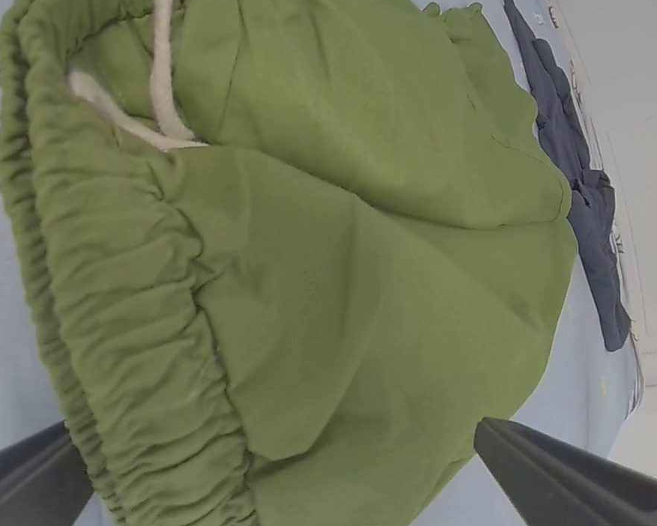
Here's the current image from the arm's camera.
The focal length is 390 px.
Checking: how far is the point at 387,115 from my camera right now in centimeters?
14.9
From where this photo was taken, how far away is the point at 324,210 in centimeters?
11.8
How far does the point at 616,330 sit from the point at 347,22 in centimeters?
68.9
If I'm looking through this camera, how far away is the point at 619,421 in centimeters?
61.7
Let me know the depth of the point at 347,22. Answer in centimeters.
14.1
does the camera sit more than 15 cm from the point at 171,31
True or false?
False
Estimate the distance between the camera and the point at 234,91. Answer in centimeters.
10.9
